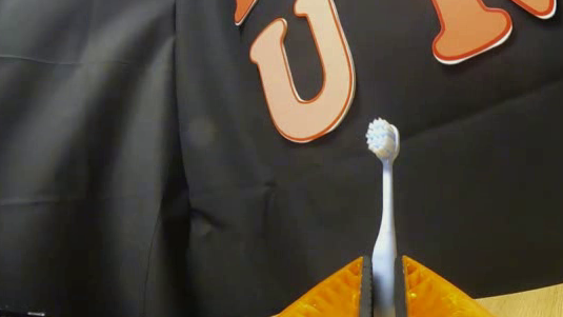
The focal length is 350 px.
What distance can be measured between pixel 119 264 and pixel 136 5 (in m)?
0.947

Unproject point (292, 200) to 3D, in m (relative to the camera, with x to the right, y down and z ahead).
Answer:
(0.021, 0.109, 0.767)

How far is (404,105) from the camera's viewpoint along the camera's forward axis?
1.602 feet

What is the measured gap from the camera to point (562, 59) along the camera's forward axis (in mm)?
278

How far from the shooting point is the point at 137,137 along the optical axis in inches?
38.38

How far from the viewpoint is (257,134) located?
86.4 cm

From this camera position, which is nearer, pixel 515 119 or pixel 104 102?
pixel 515 119

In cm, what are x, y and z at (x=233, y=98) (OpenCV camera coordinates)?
(-14.0, -18.3, 92.4)

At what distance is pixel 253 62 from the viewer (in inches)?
33.49

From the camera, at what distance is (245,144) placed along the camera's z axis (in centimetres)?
90.1

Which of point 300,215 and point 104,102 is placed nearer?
point 300,215

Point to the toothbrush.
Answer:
[383, 222]

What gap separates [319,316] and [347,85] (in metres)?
0.537

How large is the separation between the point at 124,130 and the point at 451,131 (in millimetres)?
903

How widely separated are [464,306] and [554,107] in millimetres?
359

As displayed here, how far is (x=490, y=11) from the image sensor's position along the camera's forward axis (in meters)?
0.336

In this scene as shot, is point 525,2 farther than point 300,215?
No

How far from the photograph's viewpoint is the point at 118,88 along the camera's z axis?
0.963m
